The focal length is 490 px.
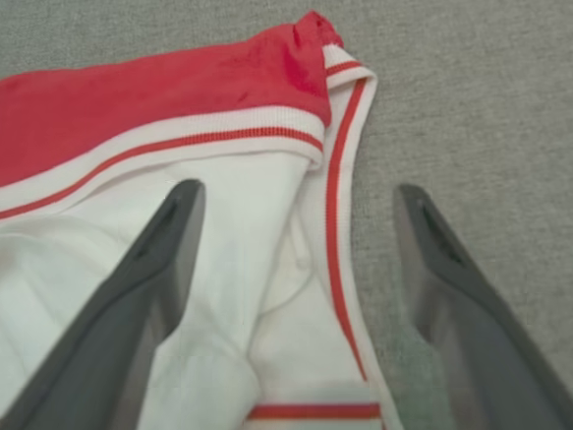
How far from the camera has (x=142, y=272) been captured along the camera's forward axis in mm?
81

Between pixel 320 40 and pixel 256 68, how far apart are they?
0.080 ft

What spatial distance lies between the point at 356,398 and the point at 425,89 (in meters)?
0.100

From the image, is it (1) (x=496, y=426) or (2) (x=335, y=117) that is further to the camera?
(2) (x=335, y=117)

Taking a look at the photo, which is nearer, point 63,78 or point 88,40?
point 63,78

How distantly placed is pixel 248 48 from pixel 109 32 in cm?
7.4

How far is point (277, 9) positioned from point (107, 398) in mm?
159

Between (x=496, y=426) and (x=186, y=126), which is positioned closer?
(x=496, y=426)

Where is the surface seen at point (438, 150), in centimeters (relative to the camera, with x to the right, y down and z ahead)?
(4.9, -2.1, 15.1)

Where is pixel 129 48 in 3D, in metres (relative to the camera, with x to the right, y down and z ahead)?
(-0.064, -0.067, 0.190)

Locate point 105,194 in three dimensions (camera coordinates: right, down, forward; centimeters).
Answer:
(-5.6, -0.7, 15.0)

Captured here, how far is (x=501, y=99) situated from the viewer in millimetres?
153

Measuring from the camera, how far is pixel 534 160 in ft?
0.474

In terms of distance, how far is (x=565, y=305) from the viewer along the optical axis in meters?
0.130

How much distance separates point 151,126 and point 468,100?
10.4 centimetres

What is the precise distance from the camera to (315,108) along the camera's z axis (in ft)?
0.476

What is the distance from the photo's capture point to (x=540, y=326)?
0.426 ft

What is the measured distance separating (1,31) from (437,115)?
0.193 meters

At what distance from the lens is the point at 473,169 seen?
0.483 ft

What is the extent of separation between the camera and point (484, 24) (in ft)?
0.539

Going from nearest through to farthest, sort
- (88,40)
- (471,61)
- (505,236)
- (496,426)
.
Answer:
(496,426), (505,236), (471,61), (88,40)

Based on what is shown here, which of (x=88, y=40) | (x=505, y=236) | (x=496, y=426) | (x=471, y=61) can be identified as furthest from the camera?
(x=88, y=40)

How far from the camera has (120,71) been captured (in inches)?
6.59
